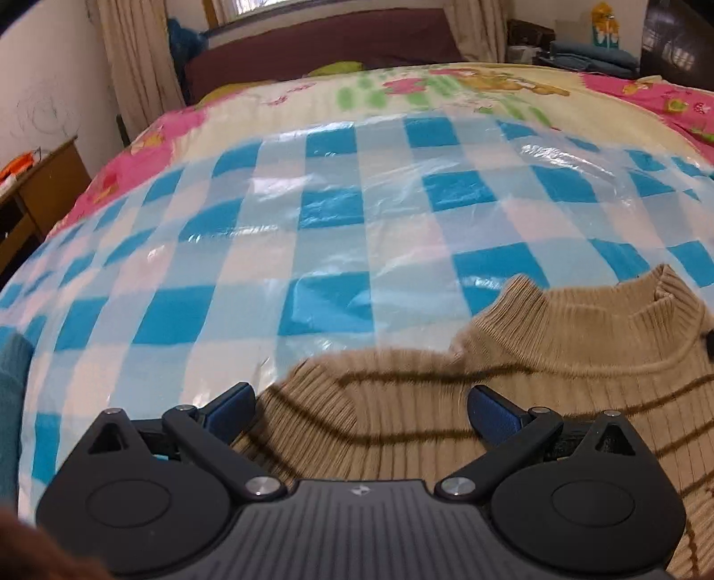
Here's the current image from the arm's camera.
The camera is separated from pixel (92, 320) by 21 centimetres.
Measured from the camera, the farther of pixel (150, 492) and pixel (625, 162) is pixel (625, 162).
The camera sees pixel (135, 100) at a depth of 138 centimetres.
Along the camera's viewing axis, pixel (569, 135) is 33 centimetres out.
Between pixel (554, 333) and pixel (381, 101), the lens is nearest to pixel (554, 333).
